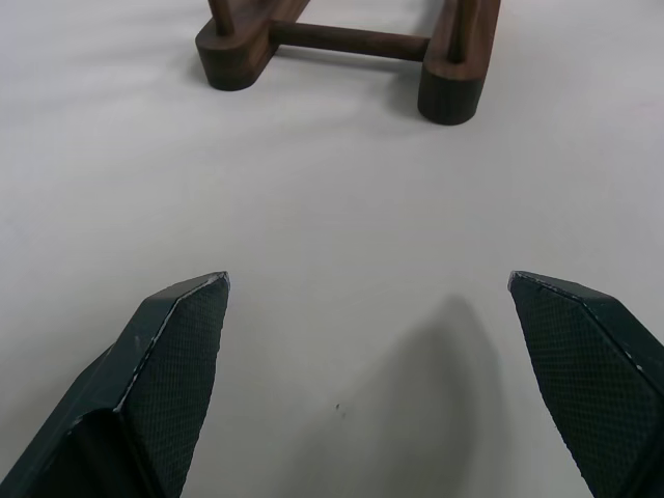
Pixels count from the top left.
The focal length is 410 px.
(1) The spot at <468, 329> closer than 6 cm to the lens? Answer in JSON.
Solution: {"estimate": false}
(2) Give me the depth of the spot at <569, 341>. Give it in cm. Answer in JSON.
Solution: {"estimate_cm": 7.7}
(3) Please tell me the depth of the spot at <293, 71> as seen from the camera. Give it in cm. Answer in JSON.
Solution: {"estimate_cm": 19.8}
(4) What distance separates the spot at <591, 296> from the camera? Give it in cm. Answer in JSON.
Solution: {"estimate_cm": 7.6}
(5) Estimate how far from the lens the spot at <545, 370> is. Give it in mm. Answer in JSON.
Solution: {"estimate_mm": 86}
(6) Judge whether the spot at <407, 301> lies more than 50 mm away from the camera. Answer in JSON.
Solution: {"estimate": true}
